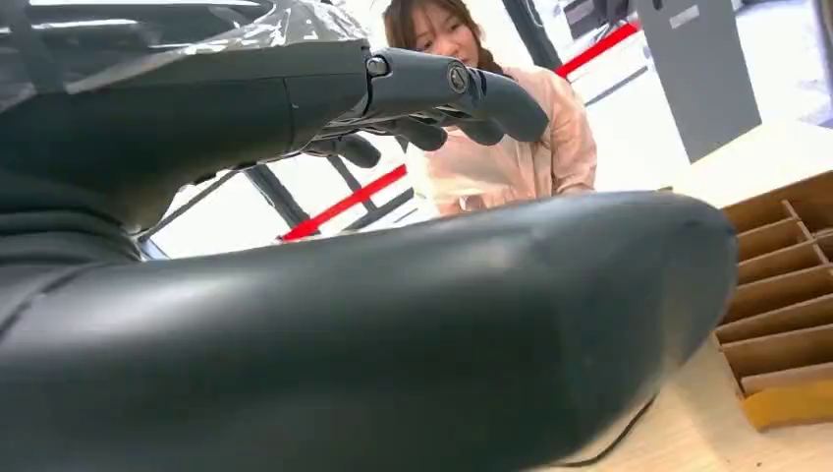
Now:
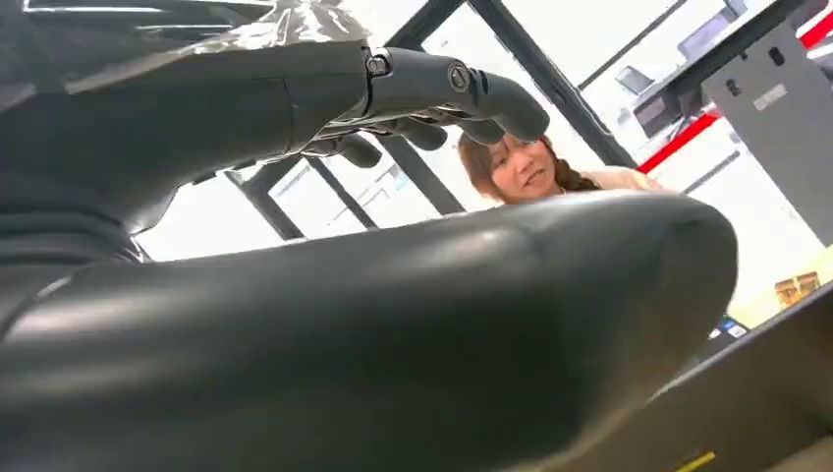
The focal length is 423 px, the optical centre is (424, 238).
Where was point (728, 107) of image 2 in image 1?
[647, 22]
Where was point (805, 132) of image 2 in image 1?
[702, 57]
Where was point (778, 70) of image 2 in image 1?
out of view
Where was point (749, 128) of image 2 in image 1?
[660, 45]
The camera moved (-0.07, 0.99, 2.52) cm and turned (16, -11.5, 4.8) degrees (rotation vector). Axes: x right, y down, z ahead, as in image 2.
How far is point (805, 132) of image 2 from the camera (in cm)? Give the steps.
Same point in image 1: (702, 57)
Lens distortion: small
Corrected for the turn = (702, 57) rotated by (-16, 11.5, -4.8) degrees = (796, 140)
Shift in x = 796 - 805 = -9 px, too small to triangulate
Estimated depth: about 105.4 cm
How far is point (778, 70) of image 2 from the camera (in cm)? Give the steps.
Same point in image 1: out of view, so can't triangulate
Estimated depth: about 103.5 cm
